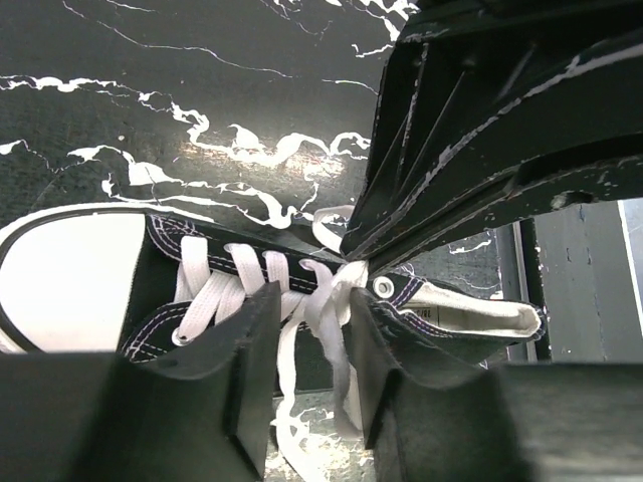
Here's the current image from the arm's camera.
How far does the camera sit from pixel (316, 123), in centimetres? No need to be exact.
26 centimetres
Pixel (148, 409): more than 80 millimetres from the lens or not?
No
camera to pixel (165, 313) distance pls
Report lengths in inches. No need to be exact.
6 inches
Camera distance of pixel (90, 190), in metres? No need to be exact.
0.20 metres
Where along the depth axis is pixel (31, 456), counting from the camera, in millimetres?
29 millimetres
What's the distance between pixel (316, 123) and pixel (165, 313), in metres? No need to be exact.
0.16 metres
